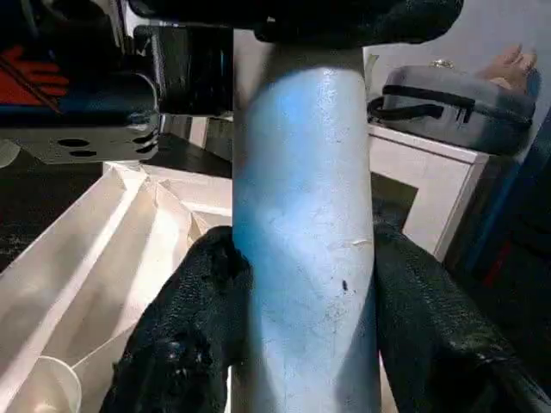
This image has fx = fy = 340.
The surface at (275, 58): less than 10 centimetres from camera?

yes

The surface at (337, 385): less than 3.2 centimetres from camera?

no

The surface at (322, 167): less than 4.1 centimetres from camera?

no

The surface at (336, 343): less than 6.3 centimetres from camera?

no

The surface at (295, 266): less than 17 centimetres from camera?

yes

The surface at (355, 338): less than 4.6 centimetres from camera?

no

